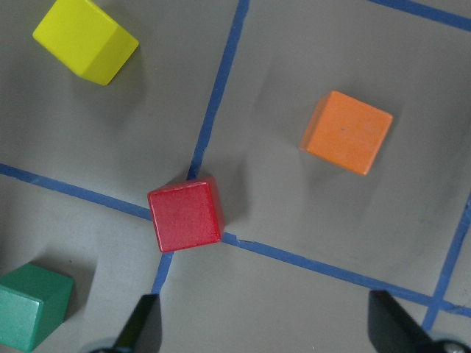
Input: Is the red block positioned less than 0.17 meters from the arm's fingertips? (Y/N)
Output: Y.
